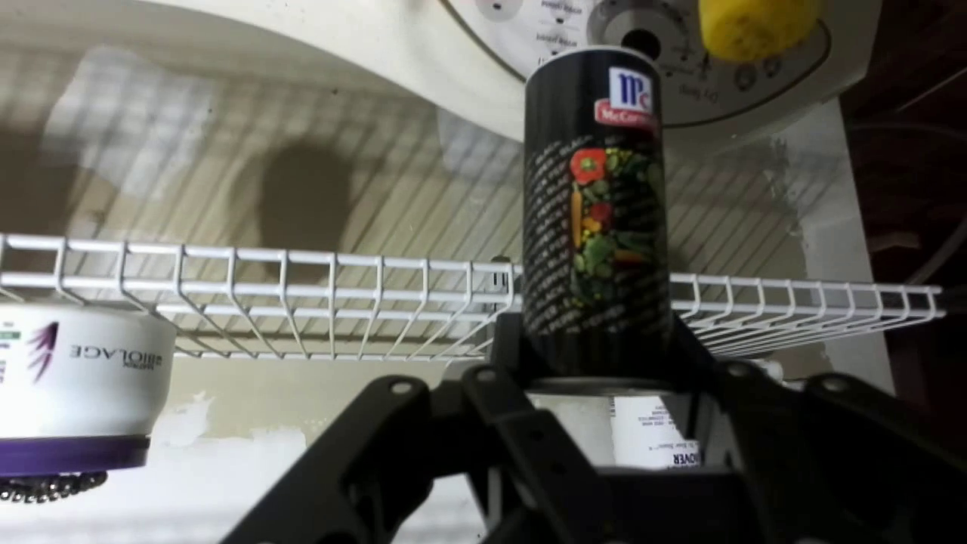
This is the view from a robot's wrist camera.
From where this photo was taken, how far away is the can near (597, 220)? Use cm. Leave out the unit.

13.8

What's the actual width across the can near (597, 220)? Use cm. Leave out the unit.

3.8

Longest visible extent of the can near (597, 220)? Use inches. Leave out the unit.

3.5

